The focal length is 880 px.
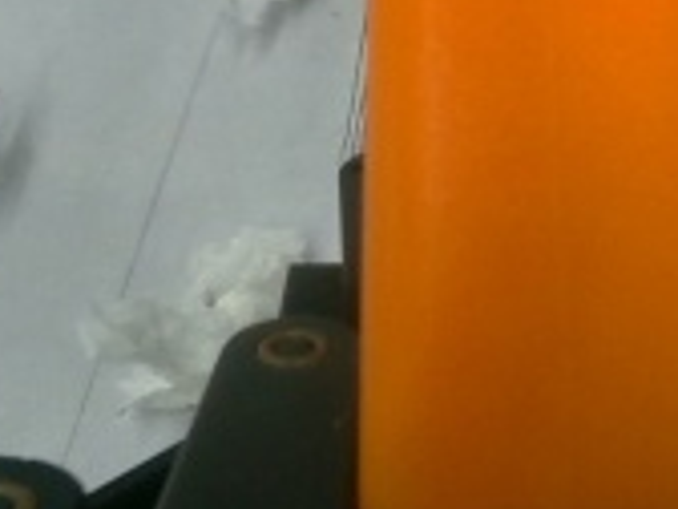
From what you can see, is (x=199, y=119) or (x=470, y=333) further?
(x=199, y=119)

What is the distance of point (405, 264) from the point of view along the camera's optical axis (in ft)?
0.211

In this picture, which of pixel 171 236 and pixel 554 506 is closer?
pixel 554 506

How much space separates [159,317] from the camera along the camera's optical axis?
0.588 feet

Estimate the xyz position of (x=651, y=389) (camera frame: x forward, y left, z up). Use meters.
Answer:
(0.060, -0.022, -0.010)

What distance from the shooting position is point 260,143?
18.3 cm

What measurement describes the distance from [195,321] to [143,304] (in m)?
0.012

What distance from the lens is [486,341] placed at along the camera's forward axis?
0.061 m

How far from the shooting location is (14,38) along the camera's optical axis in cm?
19.2

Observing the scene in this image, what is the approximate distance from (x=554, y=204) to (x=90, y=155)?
5.58 inches

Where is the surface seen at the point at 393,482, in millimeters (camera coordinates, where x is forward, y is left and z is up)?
(63, -4, -17)

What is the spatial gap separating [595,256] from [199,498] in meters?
0.035

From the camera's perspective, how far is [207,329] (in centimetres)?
17.7

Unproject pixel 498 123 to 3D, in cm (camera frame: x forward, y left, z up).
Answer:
(6.4, -1.2, 1.0)

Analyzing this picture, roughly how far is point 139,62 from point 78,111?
16 mm

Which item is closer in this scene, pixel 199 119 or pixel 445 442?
pixel 445 442

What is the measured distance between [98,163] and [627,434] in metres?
0.148

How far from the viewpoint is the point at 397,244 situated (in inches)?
2.56

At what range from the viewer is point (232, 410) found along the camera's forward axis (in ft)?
0.257

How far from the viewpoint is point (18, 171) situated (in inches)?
7.38

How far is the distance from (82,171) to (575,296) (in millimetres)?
144
